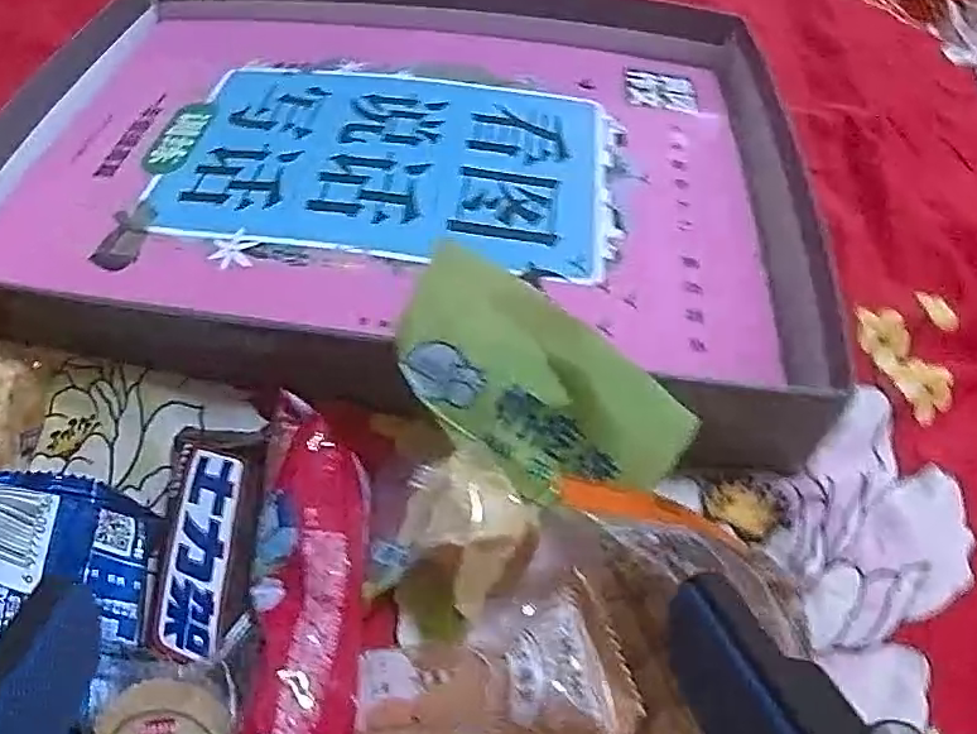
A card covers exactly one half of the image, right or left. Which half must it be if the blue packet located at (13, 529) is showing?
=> right
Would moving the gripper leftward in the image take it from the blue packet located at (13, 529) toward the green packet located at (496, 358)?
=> no
